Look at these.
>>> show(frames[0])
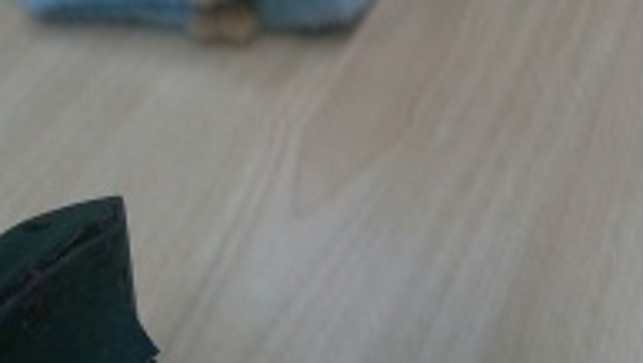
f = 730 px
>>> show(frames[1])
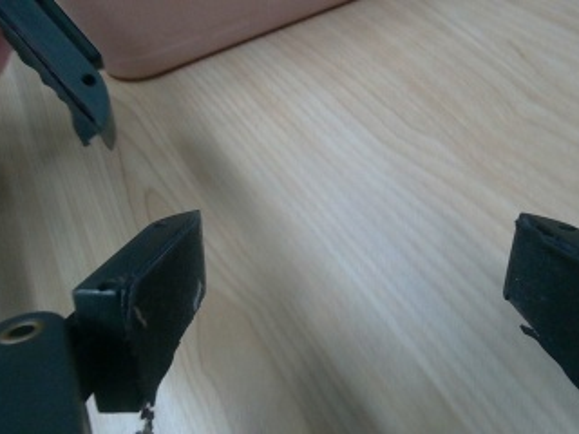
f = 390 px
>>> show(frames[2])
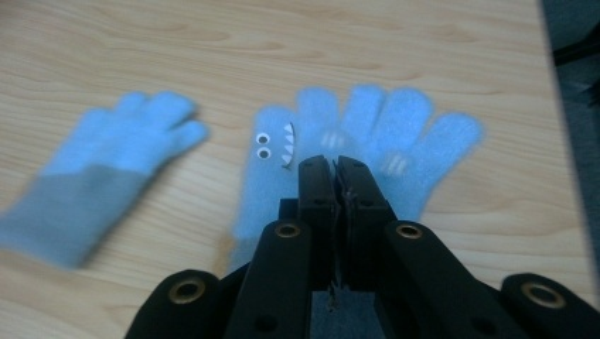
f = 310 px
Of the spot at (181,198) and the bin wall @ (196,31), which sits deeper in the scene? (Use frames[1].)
the bin wall @ (196,31)
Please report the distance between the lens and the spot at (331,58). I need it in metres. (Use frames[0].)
0.188 m.
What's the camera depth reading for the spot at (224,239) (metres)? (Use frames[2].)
Roughly 0.177 m from the viewpoint.
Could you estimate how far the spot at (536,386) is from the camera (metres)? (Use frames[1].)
The depth is 0.125 m.
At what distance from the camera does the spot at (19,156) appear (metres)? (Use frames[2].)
Its depth is about 0.204 m.
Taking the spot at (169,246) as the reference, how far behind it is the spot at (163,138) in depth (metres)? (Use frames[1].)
About 0.136 m further away.
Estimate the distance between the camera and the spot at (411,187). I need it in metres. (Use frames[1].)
Roughly 0.177 m.
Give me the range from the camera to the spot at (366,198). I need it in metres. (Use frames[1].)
0.176 m.
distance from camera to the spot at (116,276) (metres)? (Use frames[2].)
0.166 m from the camera.
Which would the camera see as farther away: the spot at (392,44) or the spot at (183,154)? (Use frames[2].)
The spot at (392,44) is the farther one.
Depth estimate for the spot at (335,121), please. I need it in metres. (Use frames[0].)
The spot at (335,121) sits about 0.173 m away.
